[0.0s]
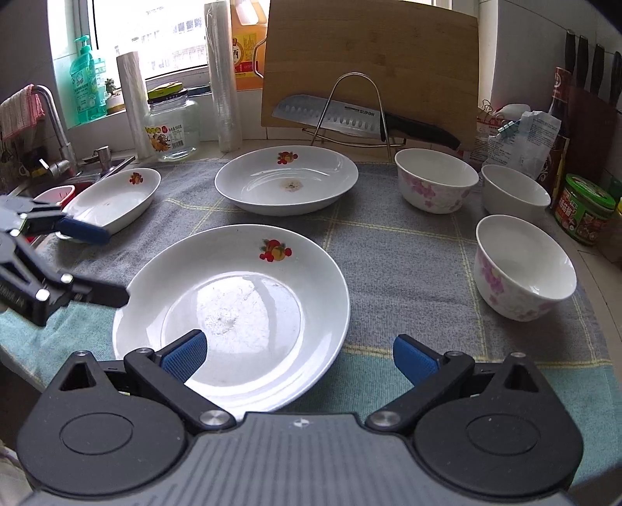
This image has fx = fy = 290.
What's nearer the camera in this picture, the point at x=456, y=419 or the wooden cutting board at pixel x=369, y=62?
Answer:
the point at x=456, y=419
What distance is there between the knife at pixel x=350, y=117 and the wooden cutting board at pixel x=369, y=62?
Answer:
10.2 centimeters
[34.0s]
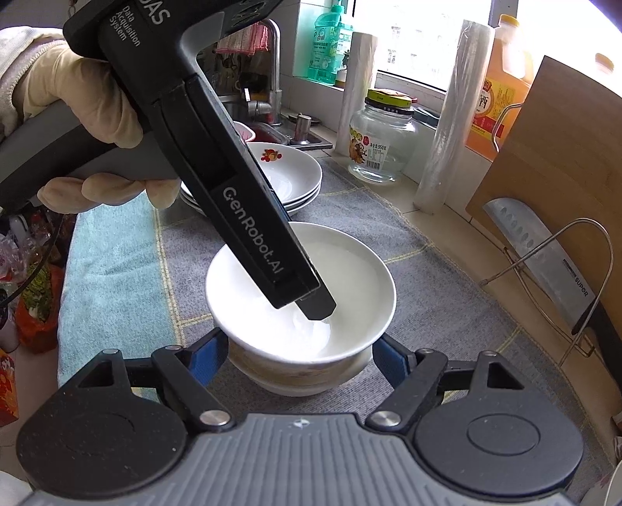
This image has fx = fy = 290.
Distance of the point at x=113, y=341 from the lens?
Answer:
20.6 centimeters
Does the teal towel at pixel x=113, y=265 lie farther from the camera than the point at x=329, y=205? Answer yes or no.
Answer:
no
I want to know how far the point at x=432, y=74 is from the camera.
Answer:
50.8 centimeters
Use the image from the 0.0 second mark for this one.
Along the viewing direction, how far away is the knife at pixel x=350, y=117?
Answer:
40.7 centimeters
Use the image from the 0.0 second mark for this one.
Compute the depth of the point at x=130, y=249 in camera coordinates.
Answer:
29.9 centimeters
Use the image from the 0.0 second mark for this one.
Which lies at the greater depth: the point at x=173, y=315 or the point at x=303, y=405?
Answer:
the point at x=173, y=315
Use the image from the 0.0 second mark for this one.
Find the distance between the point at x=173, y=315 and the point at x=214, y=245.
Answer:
7.7 centimeters
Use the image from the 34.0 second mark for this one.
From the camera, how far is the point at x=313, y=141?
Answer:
59.0 centimeters
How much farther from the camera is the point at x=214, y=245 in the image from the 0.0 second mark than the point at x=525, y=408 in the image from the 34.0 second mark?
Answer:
21.8 centimeters
